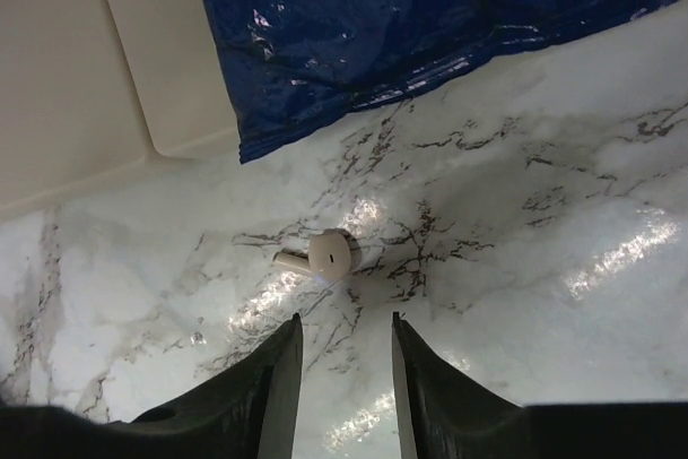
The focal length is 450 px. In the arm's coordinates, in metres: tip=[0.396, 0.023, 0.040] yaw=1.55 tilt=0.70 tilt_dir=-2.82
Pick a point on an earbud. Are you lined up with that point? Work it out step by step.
Earbud: at (328, 265)
Spot straight below the gripper: (365, 311)
Offset right in the image ≈ -0.009 m
Offset up in the image ≈ 0.020 m
Image right, in the arm's axes = (cos(yaw), sin(yaw)) = (cos(1.55), sin(1.55)) = (0.021, 1.000)
Image up, in the arm's axes = (-sin(yaw), cos(yaw)) = (-1.000, 0.021)
Move = offset right · image right + offset up · image up = -0.009 · (0.021, 1.000) + 0.020 · (-1.000, 0.021) = (-0.020, -0.009) m
New position = tip + move = (0.396, 0.023) + (-0.020, -0.009) = (0.376, 0.014) m
Length of the move = √((-0.020)² + (-0.009)²) = 0.022 m
Lined up (within 0.02 m)? 0.022 ≥ 0.02, so no
